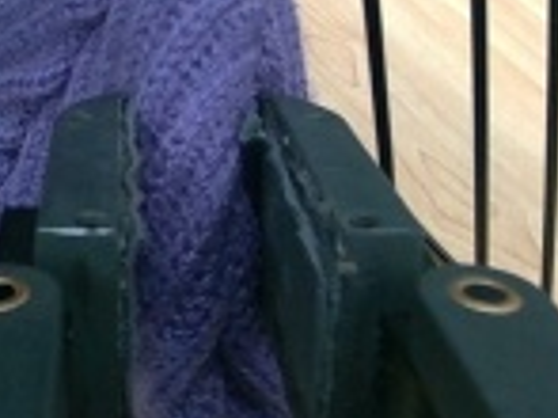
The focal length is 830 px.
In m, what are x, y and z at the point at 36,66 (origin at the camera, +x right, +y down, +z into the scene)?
(-0.040, -0.023, 0.129)

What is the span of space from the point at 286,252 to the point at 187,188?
16 millimetres

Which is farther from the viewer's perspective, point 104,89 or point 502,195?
point 502,195

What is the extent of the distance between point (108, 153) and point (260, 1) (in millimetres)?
40

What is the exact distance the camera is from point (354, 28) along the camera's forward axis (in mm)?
362

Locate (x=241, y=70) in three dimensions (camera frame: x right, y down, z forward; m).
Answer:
(-0.005, -0.019, 0.111)

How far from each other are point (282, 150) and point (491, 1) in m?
0.312

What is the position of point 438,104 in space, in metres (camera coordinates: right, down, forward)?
(0.063, -0.043, 0.351)

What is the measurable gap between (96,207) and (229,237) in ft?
0.079

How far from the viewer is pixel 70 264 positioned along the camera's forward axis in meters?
0.074

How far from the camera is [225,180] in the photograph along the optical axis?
0.327 feet

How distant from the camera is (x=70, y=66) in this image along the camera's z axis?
12.5 cm

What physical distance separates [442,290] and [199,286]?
32mm

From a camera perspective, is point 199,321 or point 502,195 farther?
point 502,195

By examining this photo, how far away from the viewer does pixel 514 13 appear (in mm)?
380

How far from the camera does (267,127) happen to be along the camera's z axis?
10.2cm

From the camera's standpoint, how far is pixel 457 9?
375 mm

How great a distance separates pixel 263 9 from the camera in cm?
11.7

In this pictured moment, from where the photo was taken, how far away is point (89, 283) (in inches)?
2.95
